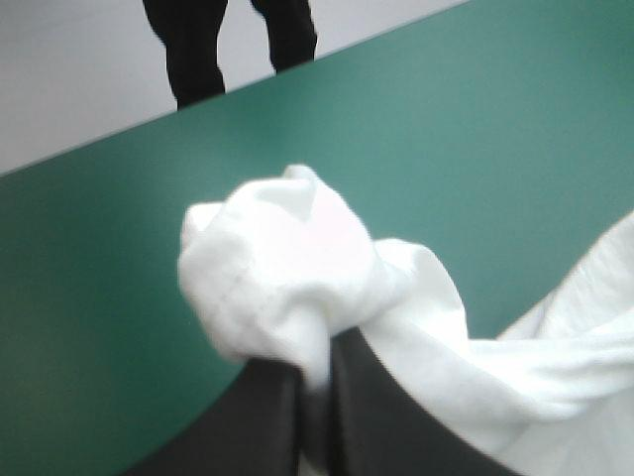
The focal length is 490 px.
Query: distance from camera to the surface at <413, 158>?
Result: 22.9 in
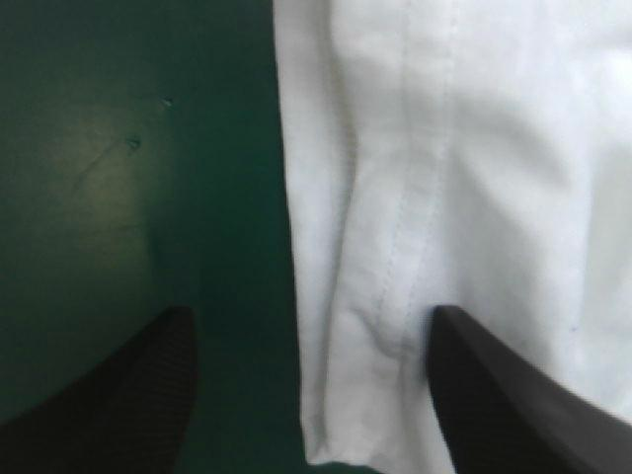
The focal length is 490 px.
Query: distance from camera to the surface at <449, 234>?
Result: 4.7 in
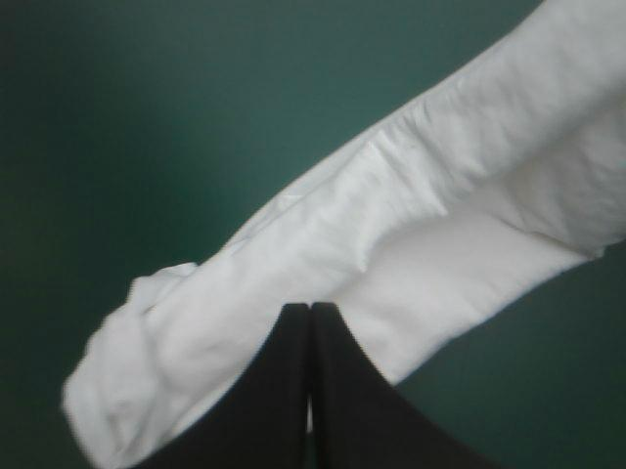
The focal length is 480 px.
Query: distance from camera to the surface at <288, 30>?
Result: 11.7 in
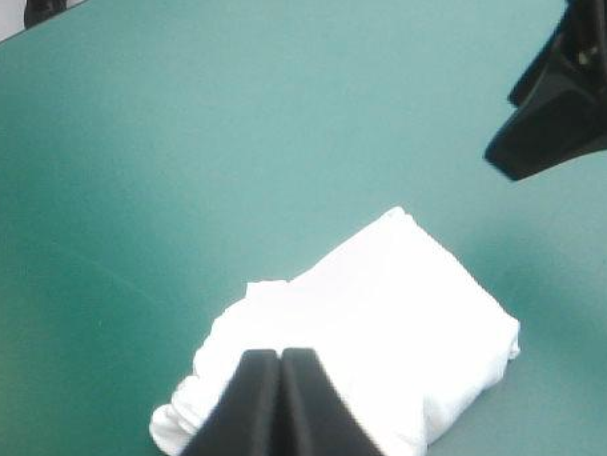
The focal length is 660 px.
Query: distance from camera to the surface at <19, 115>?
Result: 22.4 in
